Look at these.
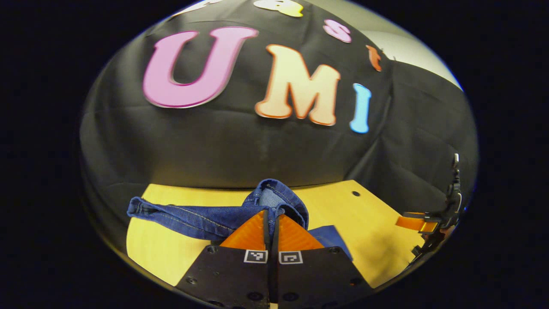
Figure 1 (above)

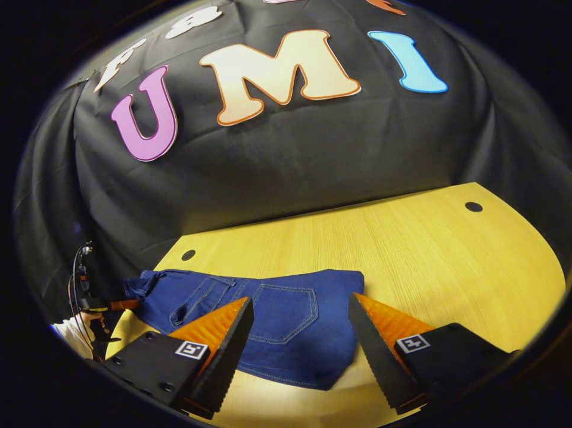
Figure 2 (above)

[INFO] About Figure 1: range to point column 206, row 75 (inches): 9.1
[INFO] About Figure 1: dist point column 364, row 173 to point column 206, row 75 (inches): 29.5
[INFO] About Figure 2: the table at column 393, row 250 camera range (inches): 13.8
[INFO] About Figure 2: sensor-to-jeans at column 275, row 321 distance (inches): 9.3
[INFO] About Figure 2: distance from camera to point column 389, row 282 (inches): 11.2
